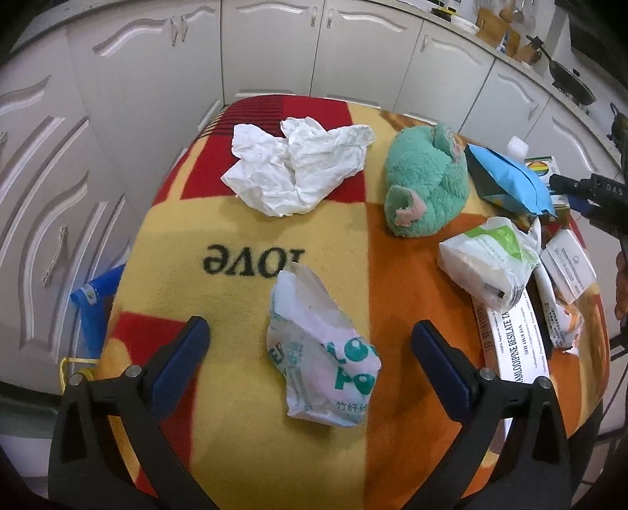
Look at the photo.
**Question:** distance camera the green plush toy located at column 427, row 184
(Unit: cm)
**Answer:** roughly 12.4cm

**Question:** Which sits closer to the camera, point column 204, row 166 or the blanket-covered table located at column 235, row 314, in this frame?
**Answer:** the blanket-covered table located at column 235, row 314

**Question:** Depth of the blue packet located at column 510, row 176 from the viewer (cm)?
**Answer:** roughly 14.6cm

